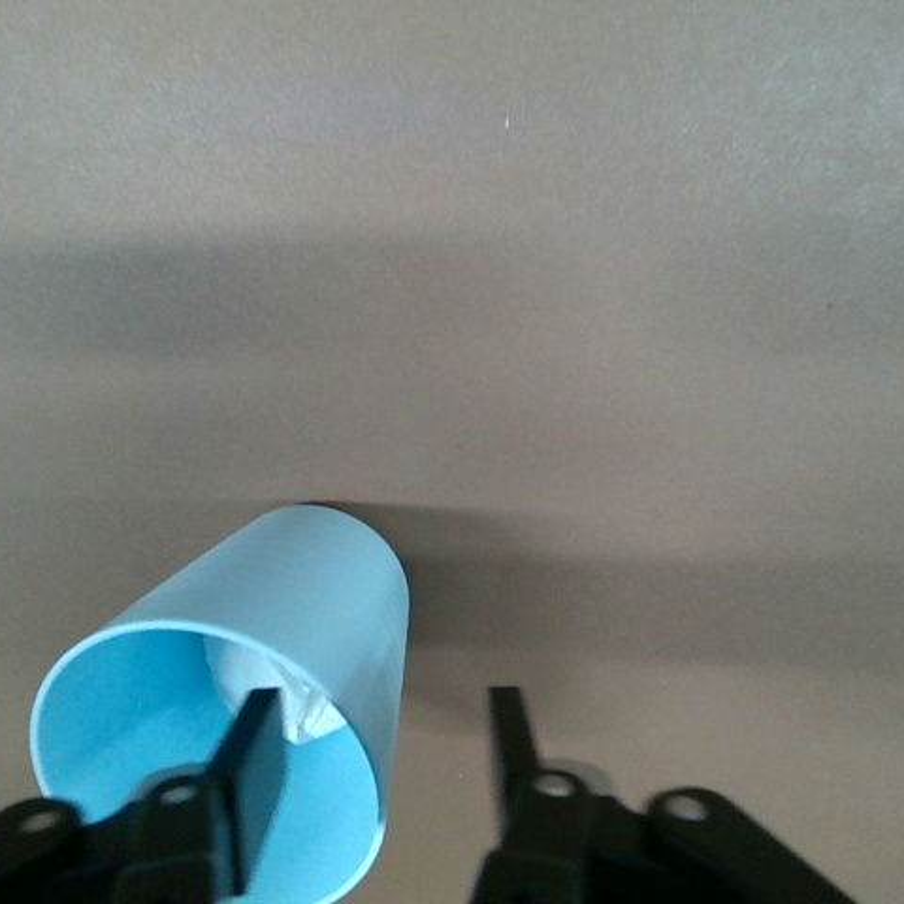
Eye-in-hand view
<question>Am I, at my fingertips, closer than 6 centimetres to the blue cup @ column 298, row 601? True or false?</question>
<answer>True</answer>
